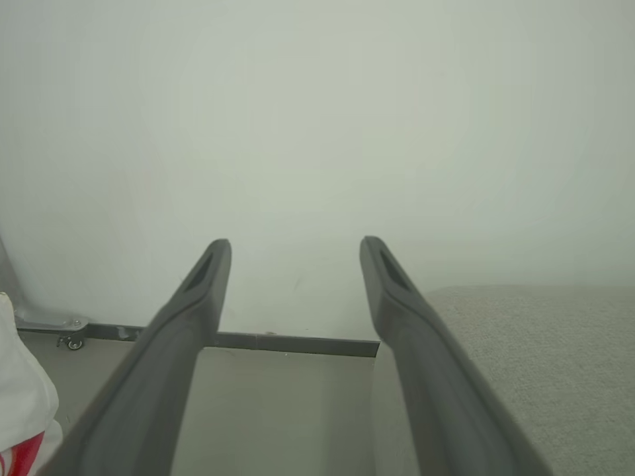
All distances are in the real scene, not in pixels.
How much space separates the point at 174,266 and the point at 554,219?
2.682ft

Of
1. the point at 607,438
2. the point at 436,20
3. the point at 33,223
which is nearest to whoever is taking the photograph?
the point at 607,438

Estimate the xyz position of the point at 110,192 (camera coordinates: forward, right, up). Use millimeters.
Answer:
(687, -464, 105)

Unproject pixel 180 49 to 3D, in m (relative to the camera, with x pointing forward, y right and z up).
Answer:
(0.571, -0.242, 0.338)

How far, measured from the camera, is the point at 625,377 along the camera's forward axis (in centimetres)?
28.0

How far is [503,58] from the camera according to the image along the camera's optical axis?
1.811 feet

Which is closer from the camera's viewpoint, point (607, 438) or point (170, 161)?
point (607, 438)

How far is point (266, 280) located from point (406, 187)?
1.204ft

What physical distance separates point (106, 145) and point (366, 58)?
0.54 metres

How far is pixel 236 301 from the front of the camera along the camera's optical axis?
787 millimetres

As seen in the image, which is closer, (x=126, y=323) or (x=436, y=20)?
(x=436, y=20)

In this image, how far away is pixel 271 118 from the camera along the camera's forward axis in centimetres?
61.2

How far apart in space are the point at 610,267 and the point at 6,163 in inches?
52.88

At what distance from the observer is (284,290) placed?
770mm

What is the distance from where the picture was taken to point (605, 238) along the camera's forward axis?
2.227ft

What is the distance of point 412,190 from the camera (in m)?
0.66

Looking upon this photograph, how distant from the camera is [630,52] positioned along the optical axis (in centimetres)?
53.3

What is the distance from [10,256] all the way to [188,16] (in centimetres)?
76.3

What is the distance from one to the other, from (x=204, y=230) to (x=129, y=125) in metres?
0.26

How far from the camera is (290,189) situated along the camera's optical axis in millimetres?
668

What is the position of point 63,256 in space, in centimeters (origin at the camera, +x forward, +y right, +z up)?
(75.8, -65.3, -4.5)

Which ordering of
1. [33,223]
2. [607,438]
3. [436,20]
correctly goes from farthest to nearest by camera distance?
[33,223], [436,20], [607,438]

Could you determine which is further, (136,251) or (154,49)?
(136,251)
